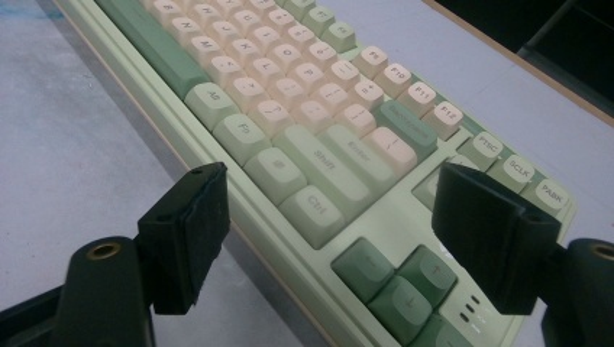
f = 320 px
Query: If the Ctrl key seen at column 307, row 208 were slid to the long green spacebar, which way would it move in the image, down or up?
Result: up
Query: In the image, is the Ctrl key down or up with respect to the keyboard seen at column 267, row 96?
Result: down
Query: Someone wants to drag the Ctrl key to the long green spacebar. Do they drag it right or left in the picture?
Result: left
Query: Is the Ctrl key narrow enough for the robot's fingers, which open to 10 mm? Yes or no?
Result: no
